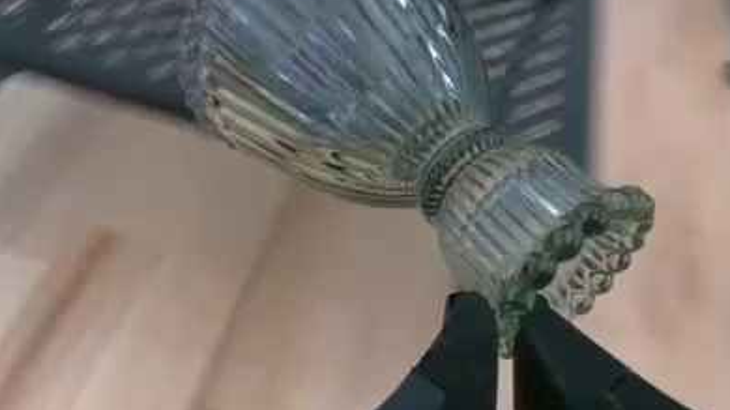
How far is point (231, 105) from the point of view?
132 millimetres

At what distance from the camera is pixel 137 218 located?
0.353m

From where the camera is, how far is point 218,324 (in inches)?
12.83

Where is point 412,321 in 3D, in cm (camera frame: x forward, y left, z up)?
(34.1, -2.8, -6.6)

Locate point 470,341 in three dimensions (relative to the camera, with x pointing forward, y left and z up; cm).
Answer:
(8.2, -1.5, -1.9)

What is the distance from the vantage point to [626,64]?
498mm

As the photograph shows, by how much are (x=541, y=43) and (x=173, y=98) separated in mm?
162

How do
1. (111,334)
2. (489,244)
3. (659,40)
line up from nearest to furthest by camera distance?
(489,244), (111,334), (659,40)

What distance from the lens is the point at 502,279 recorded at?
3.99 inches

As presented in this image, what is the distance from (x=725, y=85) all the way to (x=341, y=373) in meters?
0.431

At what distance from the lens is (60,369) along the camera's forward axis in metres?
0.304

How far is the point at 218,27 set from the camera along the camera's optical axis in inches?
5.07

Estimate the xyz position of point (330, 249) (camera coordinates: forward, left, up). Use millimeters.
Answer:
(358, 19, -26)

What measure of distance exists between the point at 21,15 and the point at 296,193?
17.4 cm

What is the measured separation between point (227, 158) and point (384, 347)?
0.496ft

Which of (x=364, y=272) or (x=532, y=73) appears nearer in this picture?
(x=532, y=73)

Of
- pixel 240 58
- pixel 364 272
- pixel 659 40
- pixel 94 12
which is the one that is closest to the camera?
pixel 240 58

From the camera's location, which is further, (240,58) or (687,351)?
(687,351)

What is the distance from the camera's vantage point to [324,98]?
125 mm

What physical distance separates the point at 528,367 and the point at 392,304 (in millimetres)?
265

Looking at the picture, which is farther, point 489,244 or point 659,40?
point 659,40

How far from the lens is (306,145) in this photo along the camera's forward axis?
12.9 cm

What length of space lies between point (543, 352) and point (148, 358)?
27.3 cm
